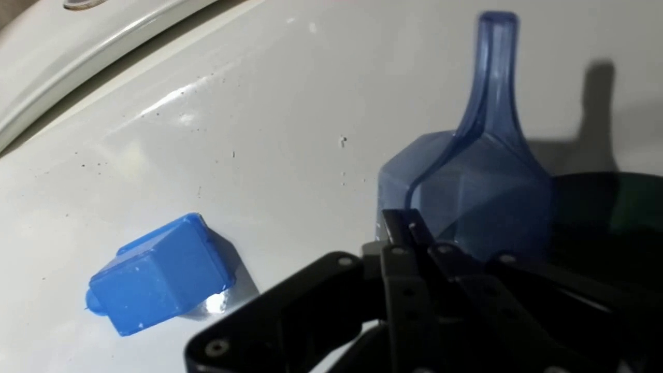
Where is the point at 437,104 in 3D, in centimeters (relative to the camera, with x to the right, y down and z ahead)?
(6.2, -5.1, 22.9)

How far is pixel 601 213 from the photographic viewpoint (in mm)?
219

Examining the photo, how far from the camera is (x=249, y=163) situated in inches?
10.12

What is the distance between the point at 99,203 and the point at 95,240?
0.03 m

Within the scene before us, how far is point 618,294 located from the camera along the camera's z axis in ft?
0.34

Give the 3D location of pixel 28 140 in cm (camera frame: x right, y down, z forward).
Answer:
(-24.7, -3.9, 30.7)

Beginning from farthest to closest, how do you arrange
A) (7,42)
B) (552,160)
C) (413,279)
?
(7,42) → (552,160) → (413,279)

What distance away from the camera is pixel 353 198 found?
25.1 centimetres

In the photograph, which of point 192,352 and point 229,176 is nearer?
point 192,352

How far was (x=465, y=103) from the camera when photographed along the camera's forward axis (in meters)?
0.23

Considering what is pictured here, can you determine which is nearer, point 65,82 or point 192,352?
point 192,352

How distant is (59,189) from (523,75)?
32.8 centimetres

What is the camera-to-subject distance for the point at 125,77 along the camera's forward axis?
258mm

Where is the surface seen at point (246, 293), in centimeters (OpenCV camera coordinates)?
(-6.5, 7.7, 28.1)

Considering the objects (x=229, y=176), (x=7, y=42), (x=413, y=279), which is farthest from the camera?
(x=7, y=42)

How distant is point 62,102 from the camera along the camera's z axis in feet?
1.00

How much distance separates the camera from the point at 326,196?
25.4 cm

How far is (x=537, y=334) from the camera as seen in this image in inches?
3.15

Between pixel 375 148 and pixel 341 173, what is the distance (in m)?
0.03

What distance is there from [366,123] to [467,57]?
69mm

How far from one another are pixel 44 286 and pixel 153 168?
147 millimetres

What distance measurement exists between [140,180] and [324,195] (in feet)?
0.44

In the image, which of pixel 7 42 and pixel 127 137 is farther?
pixel 7 42
